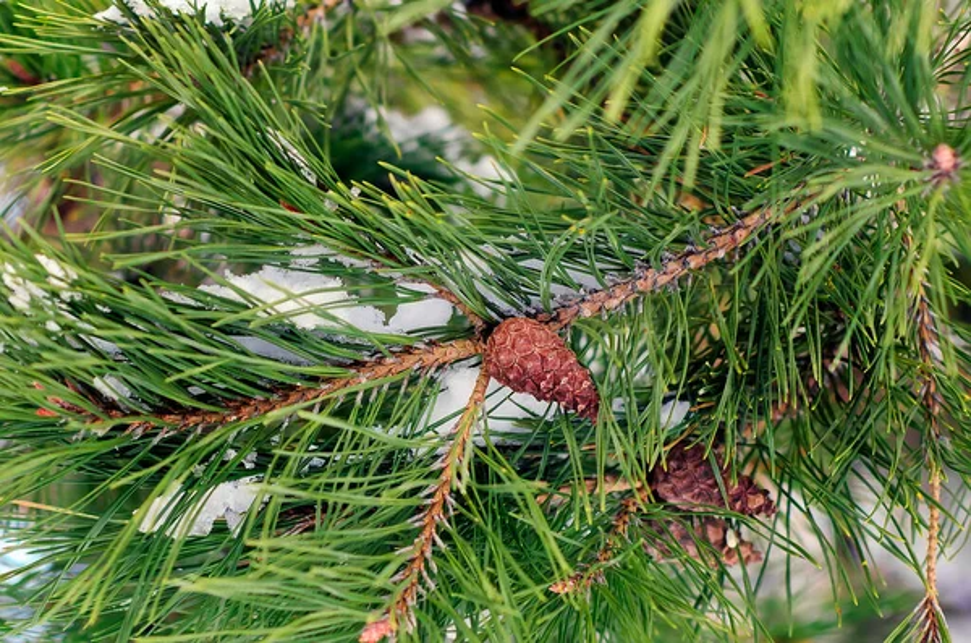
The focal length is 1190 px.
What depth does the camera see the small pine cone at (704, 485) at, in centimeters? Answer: 43.8 cm
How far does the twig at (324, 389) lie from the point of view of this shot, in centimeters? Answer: 38.7 cm
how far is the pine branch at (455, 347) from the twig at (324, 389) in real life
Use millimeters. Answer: 47 mm
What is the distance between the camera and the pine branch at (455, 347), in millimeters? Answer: 401 mm
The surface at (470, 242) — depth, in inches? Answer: 15.5 in
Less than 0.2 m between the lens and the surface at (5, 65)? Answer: No
